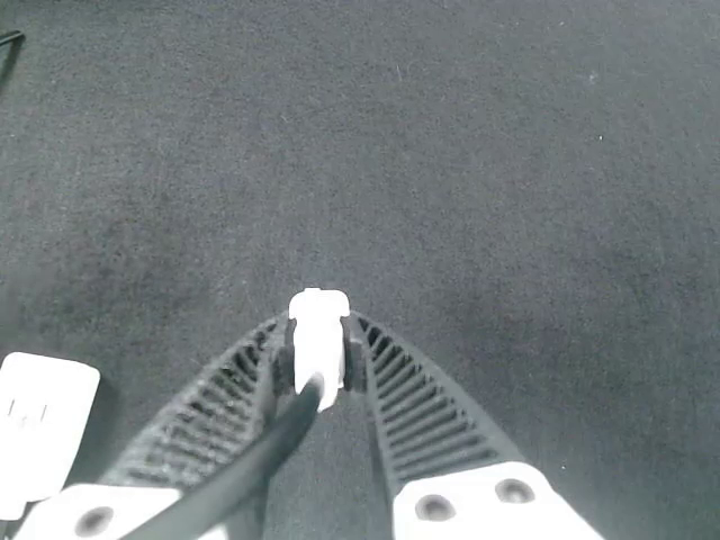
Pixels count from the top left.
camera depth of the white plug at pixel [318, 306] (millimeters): 127
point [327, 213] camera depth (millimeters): 231
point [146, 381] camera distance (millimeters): 205
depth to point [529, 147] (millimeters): 244
